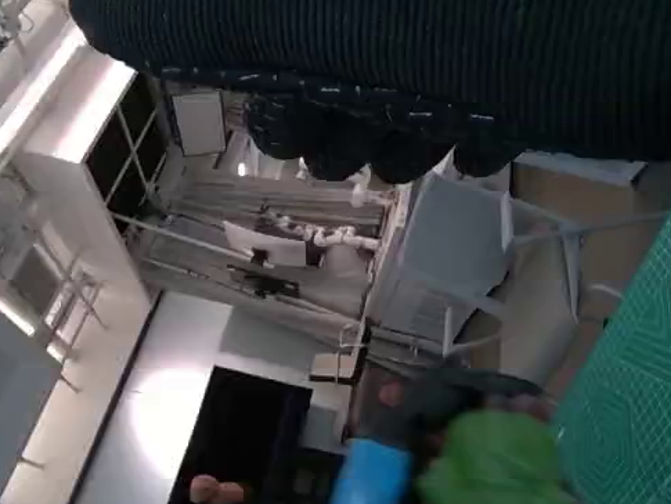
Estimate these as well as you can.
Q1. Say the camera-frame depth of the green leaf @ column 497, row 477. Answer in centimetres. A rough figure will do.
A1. 19

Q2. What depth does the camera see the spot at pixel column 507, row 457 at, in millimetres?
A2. 197

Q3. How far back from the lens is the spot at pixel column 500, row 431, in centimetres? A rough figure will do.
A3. 21

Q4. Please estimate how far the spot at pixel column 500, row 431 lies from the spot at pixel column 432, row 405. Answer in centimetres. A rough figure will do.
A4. 3

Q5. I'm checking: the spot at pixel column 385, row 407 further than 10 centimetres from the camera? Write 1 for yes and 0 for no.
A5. 1

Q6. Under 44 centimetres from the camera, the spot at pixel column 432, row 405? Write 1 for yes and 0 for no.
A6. 1

